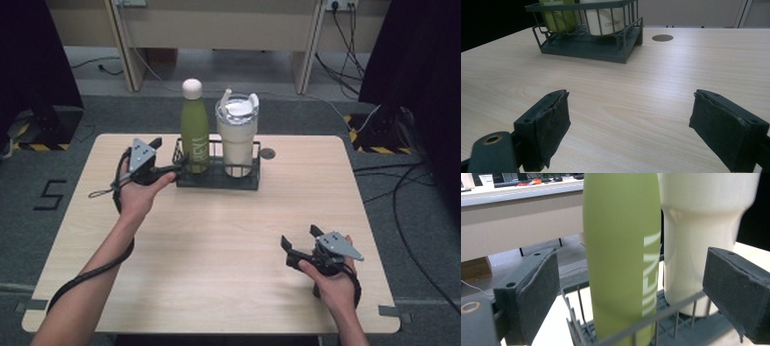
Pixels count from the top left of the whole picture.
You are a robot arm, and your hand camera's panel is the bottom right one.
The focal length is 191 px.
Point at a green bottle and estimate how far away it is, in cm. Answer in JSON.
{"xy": [621, 239], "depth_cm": 14.2}
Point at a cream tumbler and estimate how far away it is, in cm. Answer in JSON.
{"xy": [705, 213], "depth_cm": 18.0}
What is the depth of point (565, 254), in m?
2.008
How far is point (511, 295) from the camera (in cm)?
6.3
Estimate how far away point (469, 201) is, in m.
1.115
